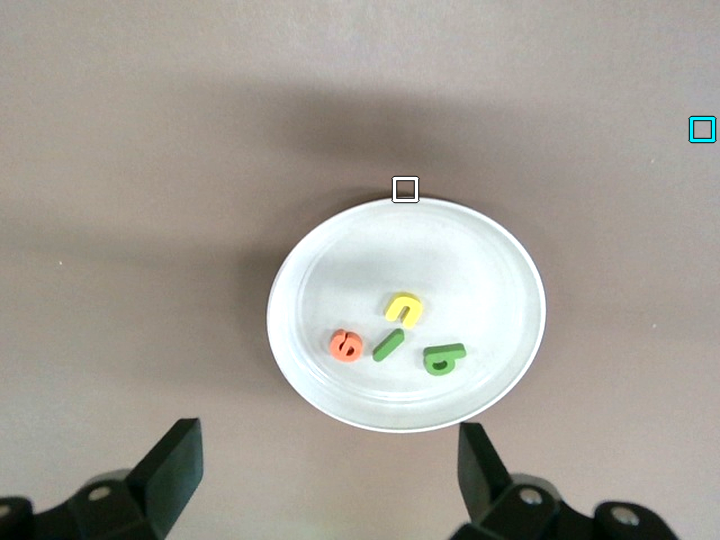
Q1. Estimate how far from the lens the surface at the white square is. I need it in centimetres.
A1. The depth is 29.5 centimeters.

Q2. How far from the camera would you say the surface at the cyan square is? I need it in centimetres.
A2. About 27.4 centimeters from the camera.

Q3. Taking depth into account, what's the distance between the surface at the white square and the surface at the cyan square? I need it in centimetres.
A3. About 19.1 centimeters.

